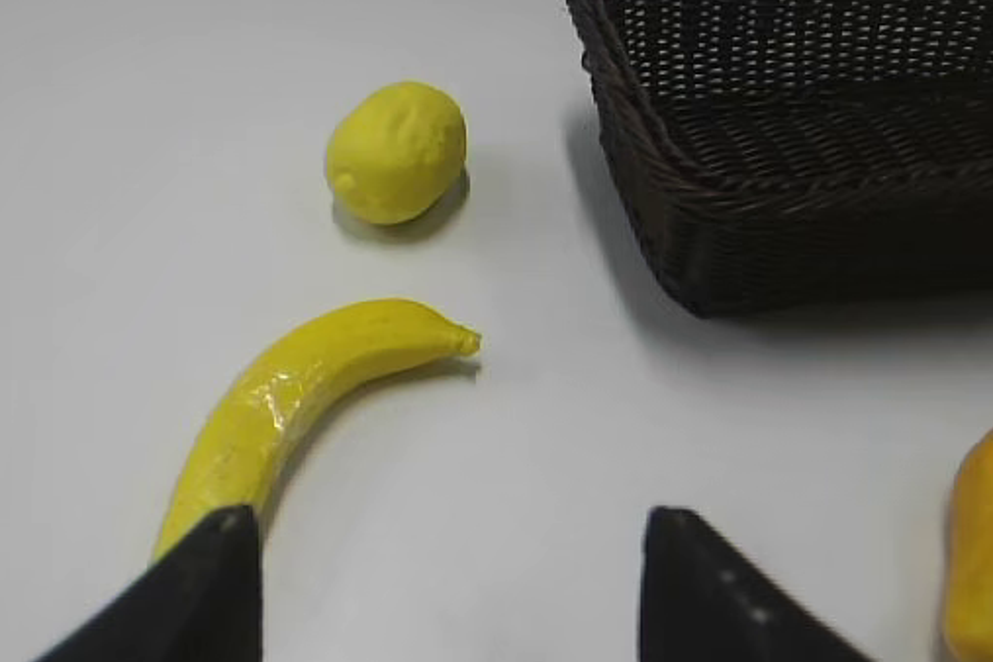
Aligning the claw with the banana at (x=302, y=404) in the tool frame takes 6 centimetres left and 9 centimetres down.
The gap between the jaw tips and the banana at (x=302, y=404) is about 27 centimetres.
